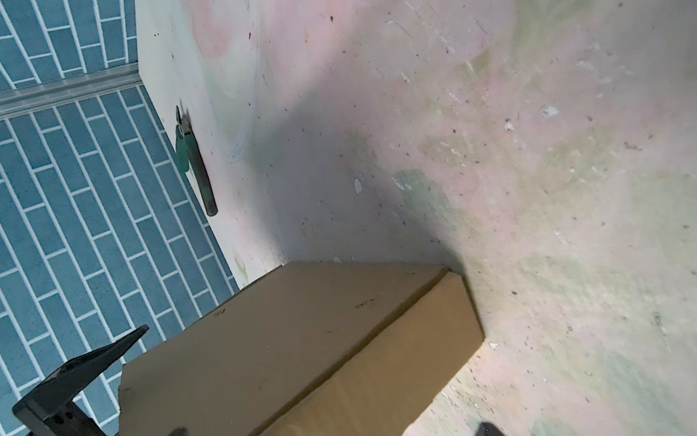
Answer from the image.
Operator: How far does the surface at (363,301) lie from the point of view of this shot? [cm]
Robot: 23.5 cm
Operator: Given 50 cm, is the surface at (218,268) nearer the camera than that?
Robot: No
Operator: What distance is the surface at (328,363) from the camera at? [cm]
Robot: 18.0 cm
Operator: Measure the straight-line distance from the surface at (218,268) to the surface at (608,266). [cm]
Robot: 78.3 cm
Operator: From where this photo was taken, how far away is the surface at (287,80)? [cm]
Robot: 30.9 cm
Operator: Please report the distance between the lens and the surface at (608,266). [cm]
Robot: 16.3 cm
